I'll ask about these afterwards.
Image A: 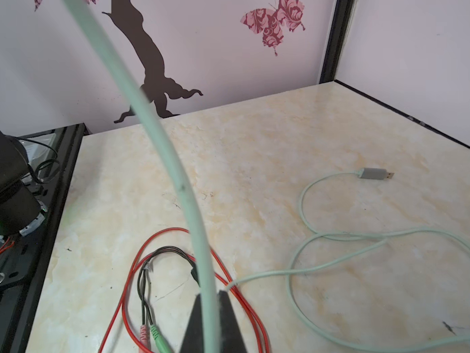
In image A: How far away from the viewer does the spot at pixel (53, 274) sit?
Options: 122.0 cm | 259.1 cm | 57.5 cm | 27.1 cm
27.1 cm
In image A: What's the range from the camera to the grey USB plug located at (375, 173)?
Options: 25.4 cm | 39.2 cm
39.2 cm
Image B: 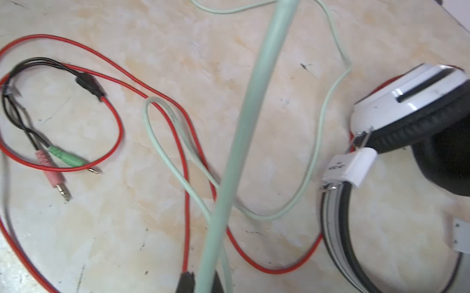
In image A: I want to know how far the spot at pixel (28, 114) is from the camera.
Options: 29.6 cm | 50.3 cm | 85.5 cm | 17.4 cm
50.3 cm
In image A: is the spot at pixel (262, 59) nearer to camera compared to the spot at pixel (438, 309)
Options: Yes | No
No
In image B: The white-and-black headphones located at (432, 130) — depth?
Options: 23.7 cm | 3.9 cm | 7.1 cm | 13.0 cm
23.7 cm
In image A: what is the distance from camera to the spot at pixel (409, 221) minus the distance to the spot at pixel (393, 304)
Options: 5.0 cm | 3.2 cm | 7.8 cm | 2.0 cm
7.8 cm
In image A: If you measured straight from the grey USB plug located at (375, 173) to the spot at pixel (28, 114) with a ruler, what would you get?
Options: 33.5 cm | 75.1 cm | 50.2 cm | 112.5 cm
75.1 cm
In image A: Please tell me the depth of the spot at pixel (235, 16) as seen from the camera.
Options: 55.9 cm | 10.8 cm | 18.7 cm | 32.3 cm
55.9 cm
